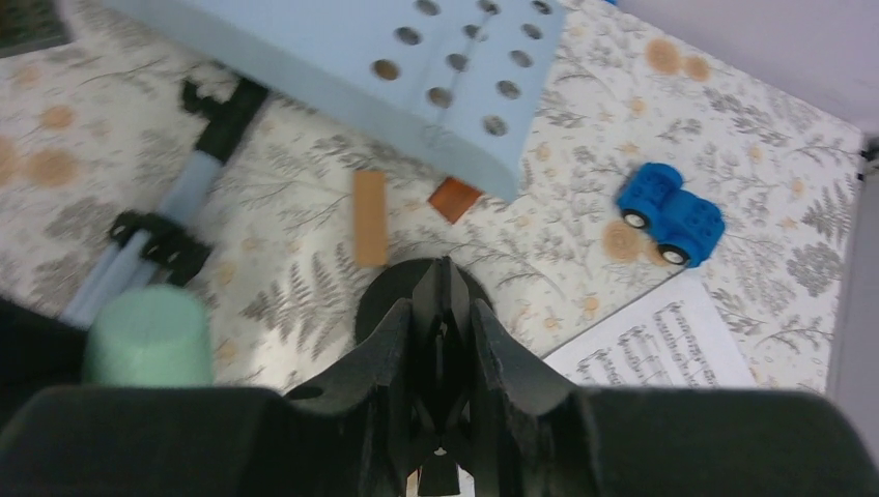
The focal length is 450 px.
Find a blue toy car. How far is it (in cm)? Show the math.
Position in the image: (679, 217)
Opposite edges: (631, 179), (712, 251)
Size in pixels = √((712 - 631)² + (251 - 179)²) = 108 px
Actual size ≈ 9.2 cm
Distance from the camera = focal length · actual size / size in pixels = 450 · 9.2 / 108 = 38.3 cm
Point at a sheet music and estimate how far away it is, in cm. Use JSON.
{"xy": [660, 344], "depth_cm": 39.7}
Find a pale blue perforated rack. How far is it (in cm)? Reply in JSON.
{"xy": [422, 69], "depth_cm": 32.5}
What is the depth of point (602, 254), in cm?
40.1
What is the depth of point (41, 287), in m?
0.307
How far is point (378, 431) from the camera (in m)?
0.081
